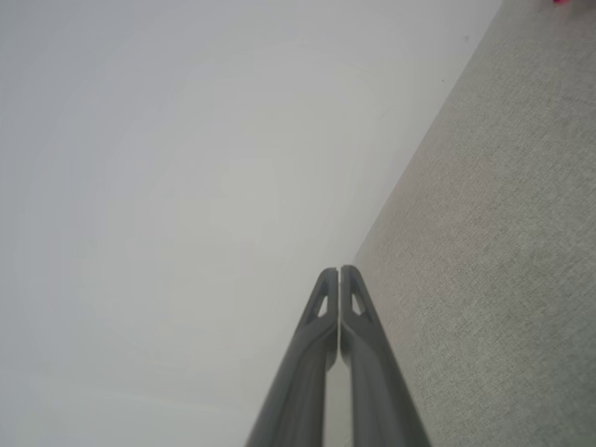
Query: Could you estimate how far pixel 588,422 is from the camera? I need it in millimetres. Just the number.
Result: 109
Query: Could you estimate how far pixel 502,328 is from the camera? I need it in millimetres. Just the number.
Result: 159
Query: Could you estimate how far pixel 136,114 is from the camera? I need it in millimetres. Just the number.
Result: 482
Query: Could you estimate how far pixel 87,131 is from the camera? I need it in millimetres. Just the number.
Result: 493
